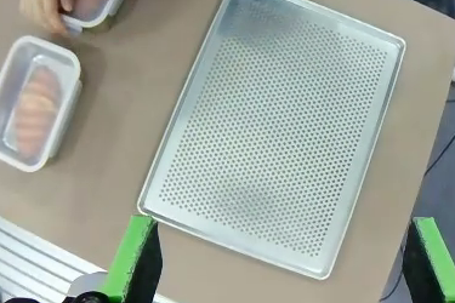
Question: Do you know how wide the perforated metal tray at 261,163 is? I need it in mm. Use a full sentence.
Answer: The breadth of the perforated metal tray at 261,163 is about 308 millimetres.

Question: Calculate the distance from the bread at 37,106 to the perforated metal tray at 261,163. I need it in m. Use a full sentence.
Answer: distance from the bread at 37,106 to the perforated metal tray at 261,163 is roughly 0.363 metres

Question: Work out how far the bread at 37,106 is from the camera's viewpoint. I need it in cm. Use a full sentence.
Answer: Looking through the camera, the bread at 37,106 is about 60.8 centimetres away.

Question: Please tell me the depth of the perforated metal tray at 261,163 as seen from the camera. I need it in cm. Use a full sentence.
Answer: In camera coordinates, the perforated metal tray at 261,163 has a depth of 65.8 centimetres.

